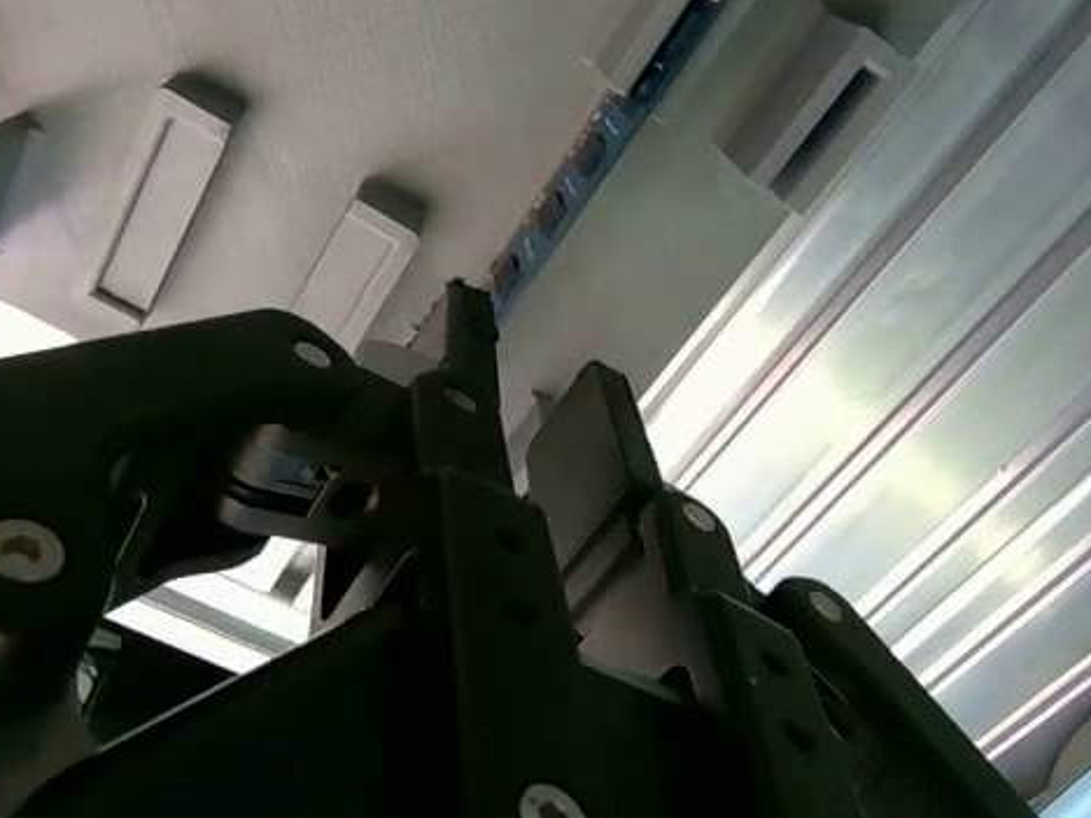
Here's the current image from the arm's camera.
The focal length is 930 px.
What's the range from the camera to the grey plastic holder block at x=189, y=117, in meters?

0.197 m

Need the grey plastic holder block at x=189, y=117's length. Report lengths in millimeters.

57 mm

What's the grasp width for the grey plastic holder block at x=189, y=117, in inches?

0.7 in

